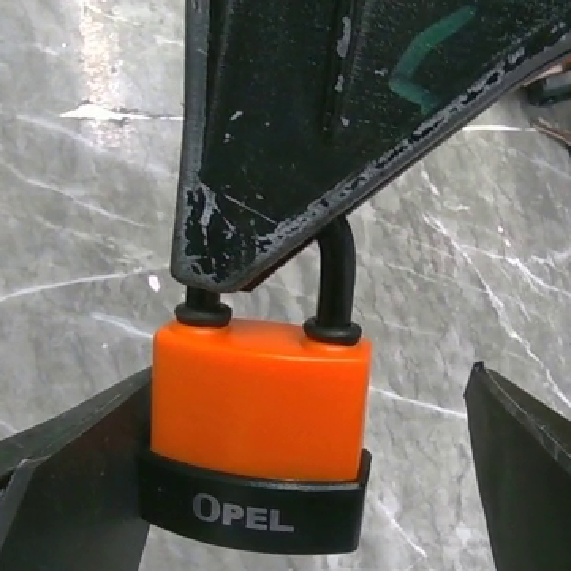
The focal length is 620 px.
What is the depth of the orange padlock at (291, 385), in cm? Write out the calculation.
Physical size ≈ 4.1 cm
Edge pixels: (154, 385), (367, 385)
Apparent size = 367 − 154 = 213 px
Depth = focal length × physical size / apparent size = 620 × 4.1 / 213 = 11.9 cm
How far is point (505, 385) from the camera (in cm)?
13.1
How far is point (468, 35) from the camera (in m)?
0.093
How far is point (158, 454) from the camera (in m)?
0.122
